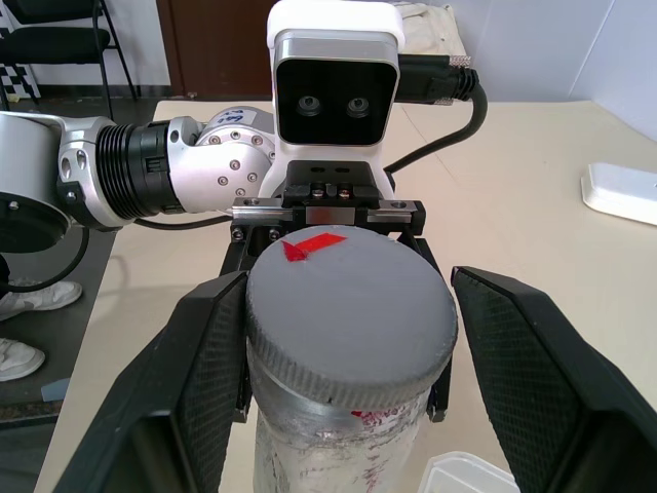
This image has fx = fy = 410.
the spot at (27, 237) camera distance	0.241 meters.
the spot at (306, 219) depth from viewpoint	0.147 meters.
depth at the spot at (290, 308)	0.086 meters.
the spot at (524, 292) depth value	0.077 meters.
the spot at (472, 320) z distance from camera	0.092 meters.
